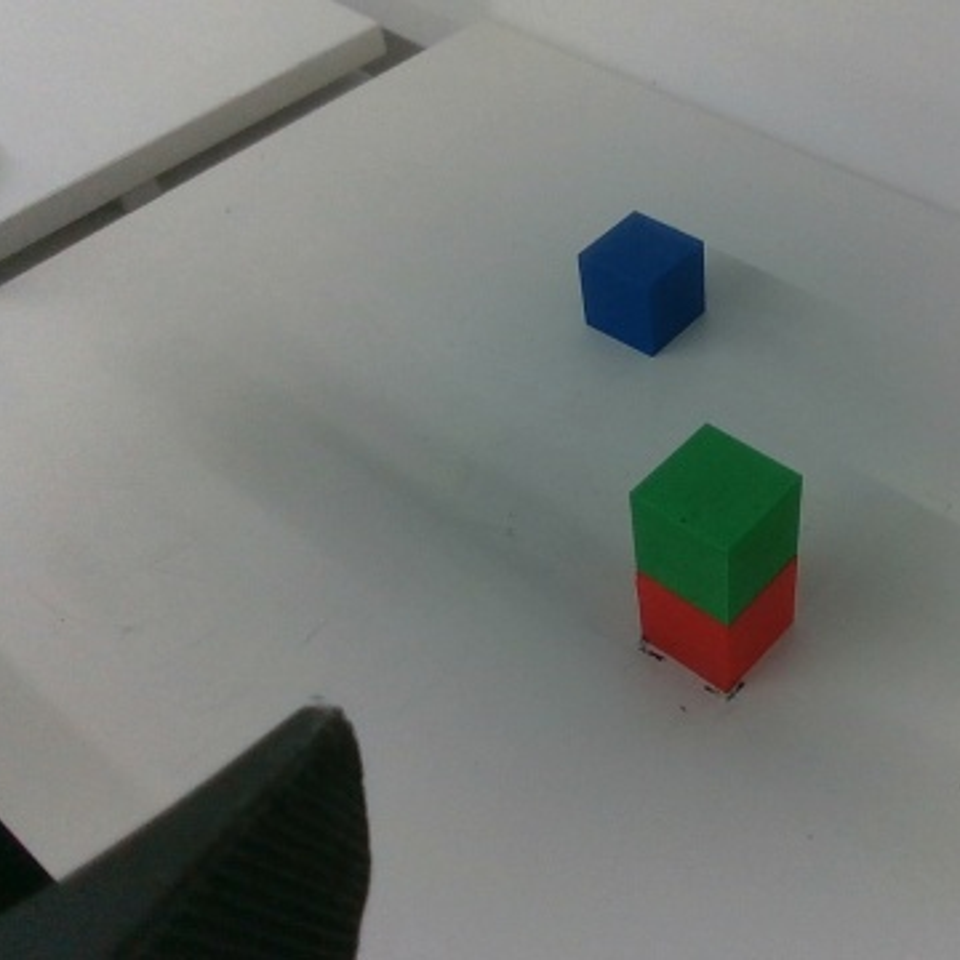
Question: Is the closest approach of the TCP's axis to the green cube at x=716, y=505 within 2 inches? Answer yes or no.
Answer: No.

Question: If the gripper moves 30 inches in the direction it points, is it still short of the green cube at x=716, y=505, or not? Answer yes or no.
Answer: No.

